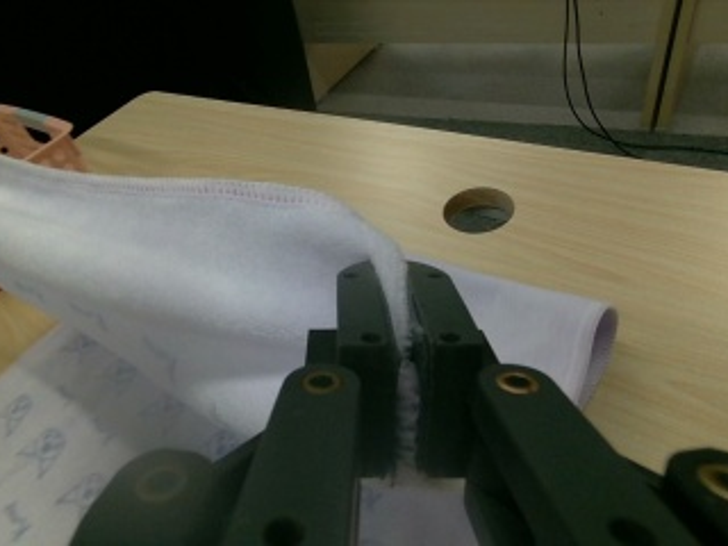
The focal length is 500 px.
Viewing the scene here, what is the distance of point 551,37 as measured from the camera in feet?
4.210

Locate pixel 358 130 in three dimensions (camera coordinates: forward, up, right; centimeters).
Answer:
(47.0, 13.5, -0.6)

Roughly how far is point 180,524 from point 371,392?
3.6cm

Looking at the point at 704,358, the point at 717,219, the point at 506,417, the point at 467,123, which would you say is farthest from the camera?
the point at 467,123

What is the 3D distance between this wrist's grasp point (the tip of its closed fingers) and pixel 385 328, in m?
0.032

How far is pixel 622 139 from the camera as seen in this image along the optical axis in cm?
133.5

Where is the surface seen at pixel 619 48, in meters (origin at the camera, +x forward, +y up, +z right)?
(1.454, 0.651, 0.742)

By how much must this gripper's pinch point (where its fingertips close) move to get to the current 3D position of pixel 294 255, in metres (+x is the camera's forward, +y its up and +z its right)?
(0.007, 0.011, -0.021)

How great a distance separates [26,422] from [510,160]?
0.389 m

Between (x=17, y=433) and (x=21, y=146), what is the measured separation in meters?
0.384

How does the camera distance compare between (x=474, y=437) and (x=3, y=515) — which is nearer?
(x=474, y=437)

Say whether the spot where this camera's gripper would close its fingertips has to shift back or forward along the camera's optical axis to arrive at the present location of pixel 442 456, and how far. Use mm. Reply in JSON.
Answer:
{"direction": "back", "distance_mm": 34}

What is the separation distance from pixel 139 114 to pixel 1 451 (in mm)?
463

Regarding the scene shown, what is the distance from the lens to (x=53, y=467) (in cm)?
28.6

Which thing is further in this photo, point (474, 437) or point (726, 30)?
point (726, 30)

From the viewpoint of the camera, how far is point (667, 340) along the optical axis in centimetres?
25.6

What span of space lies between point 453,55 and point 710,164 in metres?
0.968

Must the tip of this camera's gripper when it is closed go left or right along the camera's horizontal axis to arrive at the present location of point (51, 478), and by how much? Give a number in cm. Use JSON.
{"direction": "left", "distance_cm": 18.8}

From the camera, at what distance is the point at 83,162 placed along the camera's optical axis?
0.455 meters

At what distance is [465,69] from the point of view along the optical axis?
174.7 centimetres

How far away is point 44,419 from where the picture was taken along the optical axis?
1.025 ft

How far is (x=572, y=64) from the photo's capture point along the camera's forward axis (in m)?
1.520

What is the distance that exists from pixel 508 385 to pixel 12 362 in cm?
41.0

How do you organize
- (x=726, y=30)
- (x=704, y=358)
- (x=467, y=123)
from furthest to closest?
(x=467, y=123) → (x=726, y=30) → (x=704, y=358)

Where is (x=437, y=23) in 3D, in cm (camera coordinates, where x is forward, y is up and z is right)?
(140.5, 70.7, 20.9)

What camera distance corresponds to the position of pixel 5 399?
1.095 ft

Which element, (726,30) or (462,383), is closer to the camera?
(462,383)
